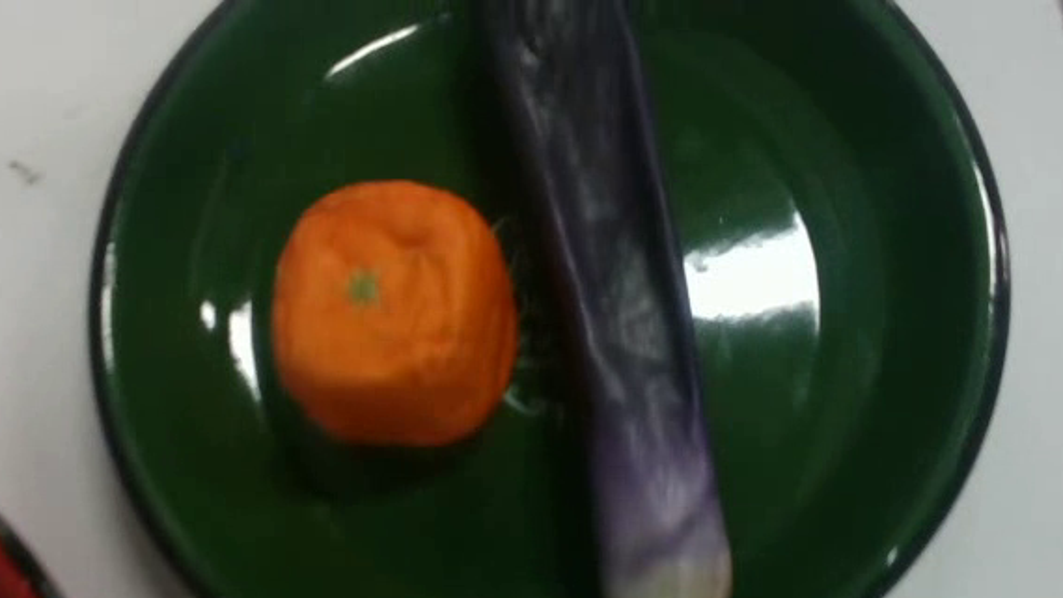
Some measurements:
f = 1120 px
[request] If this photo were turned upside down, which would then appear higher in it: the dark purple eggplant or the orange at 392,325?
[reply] The orange
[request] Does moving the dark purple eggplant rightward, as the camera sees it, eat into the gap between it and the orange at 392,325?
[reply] No
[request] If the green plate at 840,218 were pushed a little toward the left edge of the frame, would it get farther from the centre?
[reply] No
